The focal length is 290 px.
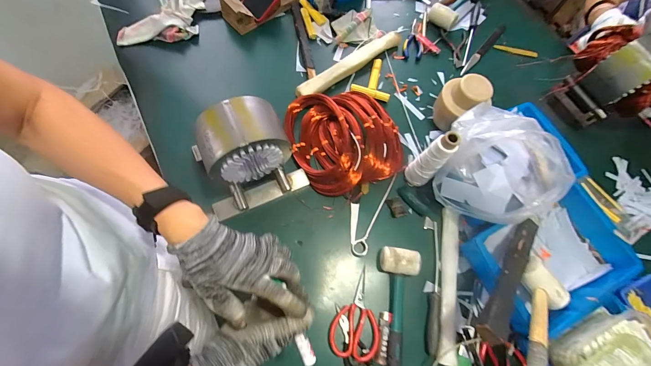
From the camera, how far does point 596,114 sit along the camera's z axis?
2.390 ft

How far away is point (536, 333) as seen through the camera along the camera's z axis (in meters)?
0.454

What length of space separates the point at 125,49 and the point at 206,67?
0.598ft

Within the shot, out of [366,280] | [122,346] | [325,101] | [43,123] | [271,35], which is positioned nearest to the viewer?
[43,123]

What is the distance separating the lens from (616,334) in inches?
18.44

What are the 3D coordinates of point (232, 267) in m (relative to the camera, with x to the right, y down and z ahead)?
(-0.102, 0.093, 0.317)

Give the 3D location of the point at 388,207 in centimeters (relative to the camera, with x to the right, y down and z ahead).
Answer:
(13.8, 5.4, 63.3)

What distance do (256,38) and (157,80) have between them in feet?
0.923

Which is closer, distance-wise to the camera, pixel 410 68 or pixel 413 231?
pixel 413 231

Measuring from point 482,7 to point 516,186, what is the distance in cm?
65.1

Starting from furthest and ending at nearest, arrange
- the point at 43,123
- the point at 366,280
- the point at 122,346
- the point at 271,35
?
the point at 271,35 → the point at 366,280 → the point at 122,346 → the point at 43,123

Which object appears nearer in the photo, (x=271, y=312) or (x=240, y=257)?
(x=240, y=257)

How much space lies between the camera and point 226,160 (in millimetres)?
470

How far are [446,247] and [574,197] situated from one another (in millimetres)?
288

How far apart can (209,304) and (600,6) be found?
1.198m

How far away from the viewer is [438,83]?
0.782 m

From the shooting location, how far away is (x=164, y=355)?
0.312 metres

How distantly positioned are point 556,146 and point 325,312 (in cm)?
48.8

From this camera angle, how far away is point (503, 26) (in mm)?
877

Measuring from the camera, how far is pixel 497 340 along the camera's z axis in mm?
422

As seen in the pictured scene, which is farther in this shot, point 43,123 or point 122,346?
point 122,346

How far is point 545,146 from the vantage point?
472mm

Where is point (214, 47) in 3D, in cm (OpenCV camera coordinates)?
(-28.9, -35.5, 75.3)
